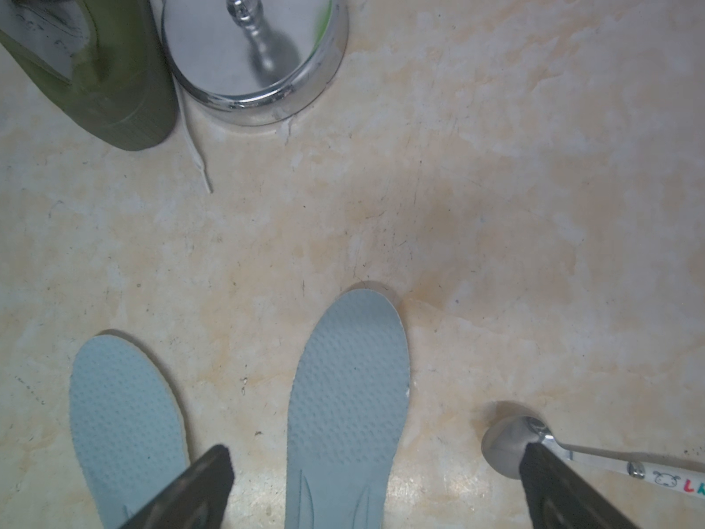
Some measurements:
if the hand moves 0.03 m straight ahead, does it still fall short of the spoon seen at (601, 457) Yep
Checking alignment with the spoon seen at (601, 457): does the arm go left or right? right
